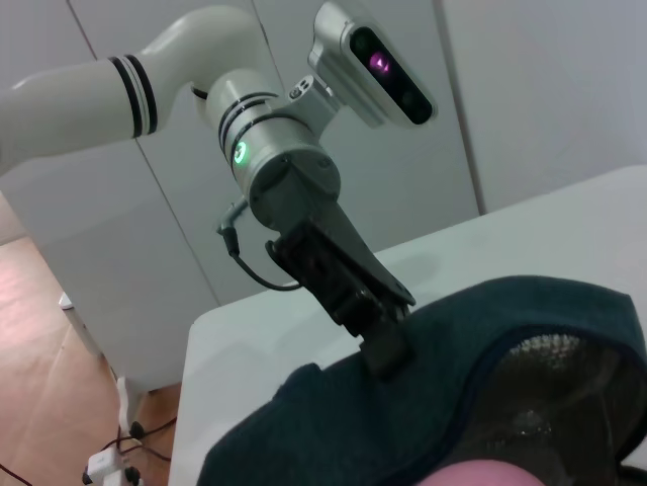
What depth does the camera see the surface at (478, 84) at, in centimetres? Looks like 123.9 centimetres.
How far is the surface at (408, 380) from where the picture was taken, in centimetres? It's about 26.7 centimetres away.
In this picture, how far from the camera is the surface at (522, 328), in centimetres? Its depth is about 25.3 centimetres.
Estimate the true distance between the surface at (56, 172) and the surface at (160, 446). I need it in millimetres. Looks like 757 millimetres.
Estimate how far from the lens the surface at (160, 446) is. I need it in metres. It's about 1.649 metres away.
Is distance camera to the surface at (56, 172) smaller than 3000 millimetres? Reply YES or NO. YES
